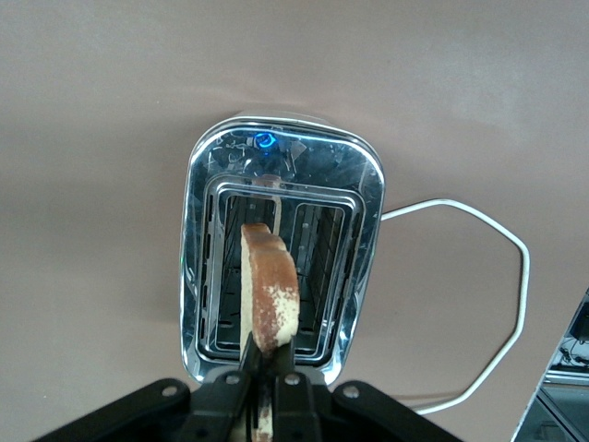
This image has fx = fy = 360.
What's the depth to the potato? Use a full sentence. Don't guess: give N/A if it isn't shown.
N/A
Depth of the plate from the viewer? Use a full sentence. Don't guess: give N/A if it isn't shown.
N/A
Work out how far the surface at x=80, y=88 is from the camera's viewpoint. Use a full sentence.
The surface at x=80, y=88 has a depth from the camera of 39.8 cm.
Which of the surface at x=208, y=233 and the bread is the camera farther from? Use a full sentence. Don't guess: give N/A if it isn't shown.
For the surface at x=208, y=233 versus the bread, the deeper object is the surface at x=208, y=233.
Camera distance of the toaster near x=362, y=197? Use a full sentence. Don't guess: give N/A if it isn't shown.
The estimated depth of the toaster near x=362, y=197 from the camera is 27.3 cm.
